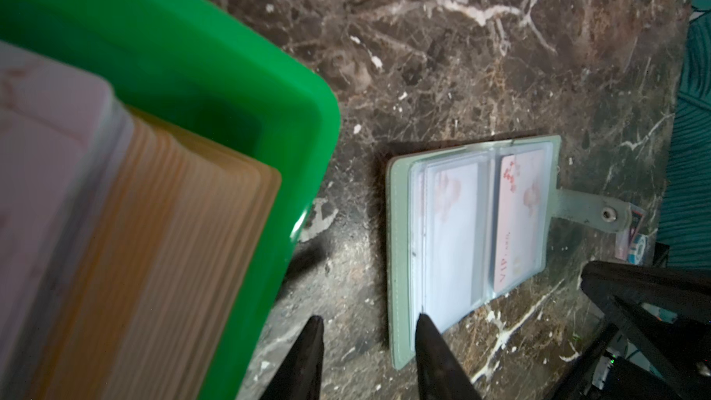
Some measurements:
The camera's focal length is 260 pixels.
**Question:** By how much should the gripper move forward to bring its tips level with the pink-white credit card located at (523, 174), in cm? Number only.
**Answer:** 9.6

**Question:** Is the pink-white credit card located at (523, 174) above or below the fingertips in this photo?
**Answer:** above

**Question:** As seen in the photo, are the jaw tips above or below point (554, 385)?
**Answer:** above

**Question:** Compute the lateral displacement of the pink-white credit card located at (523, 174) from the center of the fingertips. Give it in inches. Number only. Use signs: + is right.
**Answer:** +4.2

